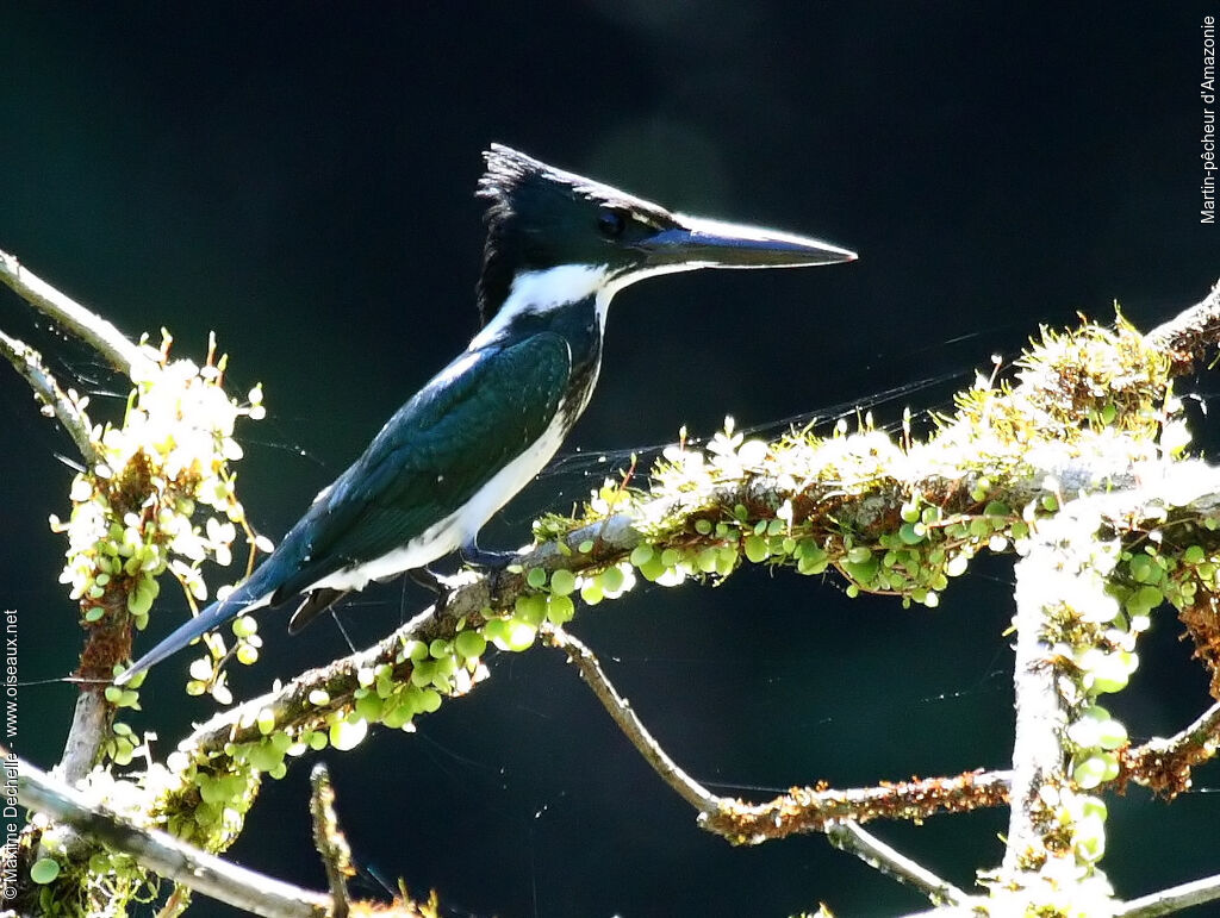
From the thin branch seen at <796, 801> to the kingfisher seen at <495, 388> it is 6.3in.
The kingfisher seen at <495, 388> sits 26.6in from the camera.
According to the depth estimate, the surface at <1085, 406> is 24.0in from the camera.
